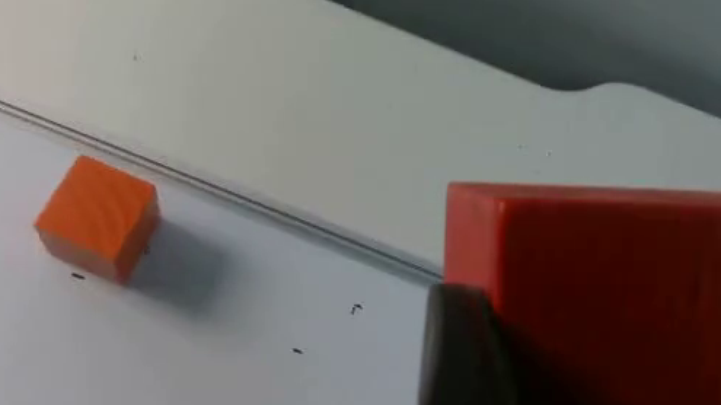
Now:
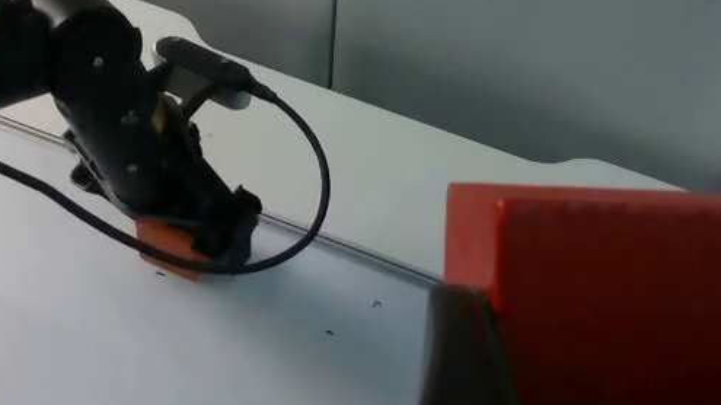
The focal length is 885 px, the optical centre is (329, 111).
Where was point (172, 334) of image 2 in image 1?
[96, 361]
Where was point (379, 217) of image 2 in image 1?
[358, 178]
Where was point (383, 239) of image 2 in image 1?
[364, 209]
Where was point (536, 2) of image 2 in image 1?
out of view
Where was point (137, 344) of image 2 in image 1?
[51, 378]
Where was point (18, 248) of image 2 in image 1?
out of view
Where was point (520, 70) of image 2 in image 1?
out of view
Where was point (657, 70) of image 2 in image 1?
out of view
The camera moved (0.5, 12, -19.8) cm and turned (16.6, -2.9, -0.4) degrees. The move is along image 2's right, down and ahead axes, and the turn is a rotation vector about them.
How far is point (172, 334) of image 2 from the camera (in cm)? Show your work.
Same point in image 1: (96, 361)
Lens distortion: small
With the camera's turn undone = (96, 361) rotated by (-16.6, 2.9, 0.4) degrees = (112, 665)
Parallax in y = 665 - 334 = 331 px
Pixels from centre = 665 - 111 = 554 px
Depth = (focal length * move down - pixels from centre * move ahead) / parallax = (885 * 12 - 554 * (-19.8)) / 331 = (10620 - (-10969.2)) / 331 = 21589.2 / 331 = 65.2 cm
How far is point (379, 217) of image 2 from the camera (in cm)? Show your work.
Same point in image 1: (358, 178)
Lens distortion: small
With the camera's turn undone = (358, 178) rotated by (-16.6, 2.9, 0.4) degrees = (405, 451)
Parallax in y = 451 - 217 = 234 px
Pixels from centre = 451 - 111 = 340 px
Depth = (focal length * move down - pixels from centre * move ahead) / parallax = (885 * 12 - 340 * (-19.8)) / 234 = (10620 - (-6732)) / 234 = 17352 / 234 = 74.2 cm
